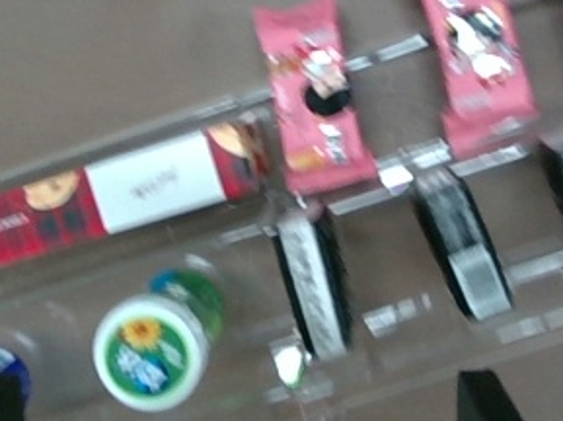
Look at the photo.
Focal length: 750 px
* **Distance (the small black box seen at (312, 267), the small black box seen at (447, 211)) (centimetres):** 7.6
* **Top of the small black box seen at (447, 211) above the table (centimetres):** 14.4
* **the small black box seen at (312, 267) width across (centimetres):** 3.4
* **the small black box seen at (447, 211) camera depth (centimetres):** 39.0
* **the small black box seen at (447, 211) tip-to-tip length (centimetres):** 8.2
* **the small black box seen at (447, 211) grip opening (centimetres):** 3.0
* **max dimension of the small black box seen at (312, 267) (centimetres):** 8.1
